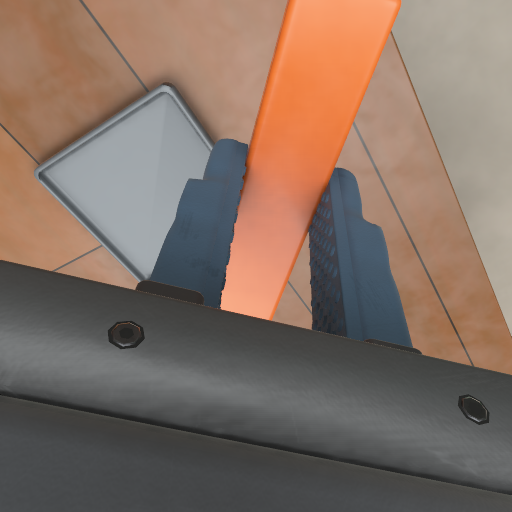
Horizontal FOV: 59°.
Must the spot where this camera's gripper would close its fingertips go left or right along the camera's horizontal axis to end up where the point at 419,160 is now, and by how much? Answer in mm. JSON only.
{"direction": "right", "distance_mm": 141}

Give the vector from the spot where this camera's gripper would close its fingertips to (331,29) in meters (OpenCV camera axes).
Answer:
(0.010, -0.030, -0.041)

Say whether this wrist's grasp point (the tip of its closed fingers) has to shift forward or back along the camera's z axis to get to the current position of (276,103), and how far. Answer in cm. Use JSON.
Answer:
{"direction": "back", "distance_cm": 2.9}

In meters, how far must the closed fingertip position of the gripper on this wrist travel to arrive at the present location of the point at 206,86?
0.264

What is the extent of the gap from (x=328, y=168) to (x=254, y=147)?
0.89 inches

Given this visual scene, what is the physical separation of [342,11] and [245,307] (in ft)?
0.340

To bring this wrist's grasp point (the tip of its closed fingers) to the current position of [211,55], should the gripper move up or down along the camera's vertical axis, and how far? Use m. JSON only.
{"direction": "up", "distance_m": 0.137}

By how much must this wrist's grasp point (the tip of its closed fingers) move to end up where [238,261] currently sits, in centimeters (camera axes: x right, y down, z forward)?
(-1.4, 2.7, 0.7)

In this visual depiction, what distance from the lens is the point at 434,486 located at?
0.055m

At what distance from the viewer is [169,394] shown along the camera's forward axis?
2.16 inches

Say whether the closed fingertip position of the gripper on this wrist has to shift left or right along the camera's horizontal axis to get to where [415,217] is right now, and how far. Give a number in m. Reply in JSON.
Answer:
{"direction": "right", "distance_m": 0.151}

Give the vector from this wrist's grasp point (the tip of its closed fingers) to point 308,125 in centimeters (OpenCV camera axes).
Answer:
(0.7, -1.1, -2.6)

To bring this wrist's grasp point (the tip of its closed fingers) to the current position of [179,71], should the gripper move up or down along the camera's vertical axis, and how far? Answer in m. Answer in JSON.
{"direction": "up", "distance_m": 0.128}

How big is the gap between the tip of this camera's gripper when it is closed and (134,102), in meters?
0.279

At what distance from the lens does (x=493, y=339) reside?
54.9 cm

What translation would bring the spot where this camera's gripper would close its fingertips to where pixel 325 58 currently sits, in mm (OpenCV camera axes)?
(10, -24, -37)

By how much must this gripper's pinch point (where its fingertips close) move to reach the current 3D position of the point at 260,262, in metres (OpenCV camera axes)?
(-0.006, 0.028, 0.006)

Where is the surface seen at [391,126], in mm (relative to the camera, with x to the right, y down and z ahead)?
(118, -113, 391)

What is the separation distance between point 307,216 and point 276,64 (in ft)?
0.155

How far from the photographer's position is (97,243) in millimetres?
497
